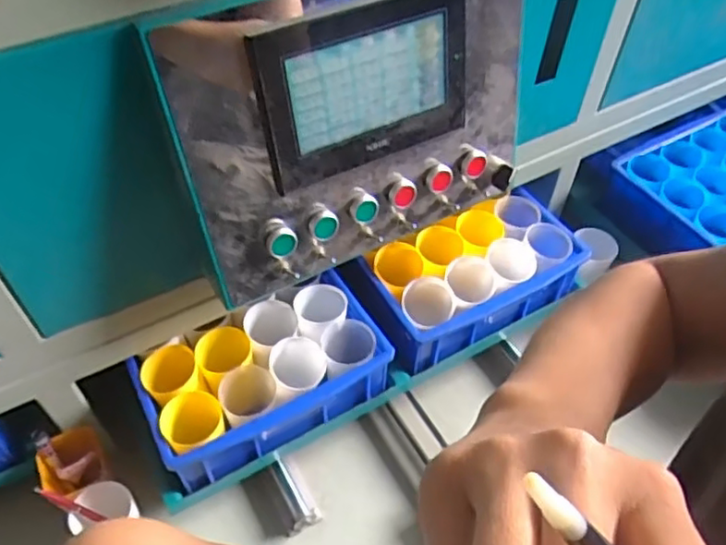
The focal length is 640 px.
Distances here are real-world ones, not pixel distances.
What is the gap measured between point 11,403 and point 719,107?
3.694 feet

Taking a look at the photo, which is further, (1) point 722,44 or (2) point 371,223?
(1) point 722,44

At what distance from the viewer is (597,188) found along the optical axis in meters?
1.024

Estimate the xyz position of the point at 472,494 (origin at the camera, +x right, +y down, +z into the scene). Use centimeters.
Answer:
(3.1, 6.3, 18.1)

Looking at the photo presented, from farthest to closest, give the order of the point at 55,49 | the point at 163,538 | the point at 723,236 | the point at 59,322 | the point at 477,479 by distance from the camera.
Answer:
the point at 723,236 > the point at 59,322 > the point at 55,49 > the point at 163,538 > the point at 477,479

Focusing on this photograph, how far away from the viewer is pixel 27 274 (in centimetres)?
56.0

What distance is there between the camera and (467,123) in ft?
2.157

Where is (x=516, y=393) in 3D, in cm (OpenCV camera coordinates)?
(6.4, 5.1, 26.9)

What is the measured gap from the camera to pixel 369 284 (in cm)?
79.2

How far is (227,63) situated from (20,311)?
0.299 m

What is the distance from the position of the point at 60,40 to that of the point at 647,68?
0.764 m

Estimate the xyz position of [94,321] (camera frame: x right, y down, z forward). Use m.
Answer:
(-0.266, 0.049, 0.635)

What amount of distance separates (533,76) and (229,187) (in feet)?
1.323

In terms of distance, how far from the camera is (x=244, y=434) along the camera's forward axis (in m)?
0.666

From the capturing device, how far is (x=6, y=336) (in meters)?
0.597

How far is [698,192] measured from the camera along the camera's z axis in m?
0.946

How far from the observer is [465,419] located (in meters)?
0.852

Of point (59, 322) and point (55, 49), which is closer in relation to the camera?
point (55, 49)

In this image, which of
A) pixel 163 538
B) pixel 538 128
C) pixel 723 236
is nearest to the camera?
pixel 163 538

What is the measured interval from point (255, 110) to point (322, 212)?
12.6 centimetres

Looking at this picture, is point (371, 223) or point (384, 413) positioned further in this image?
point (384, 413)

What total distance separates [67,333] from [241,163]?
0.257 meters

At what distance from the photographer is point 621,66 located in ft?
2.784
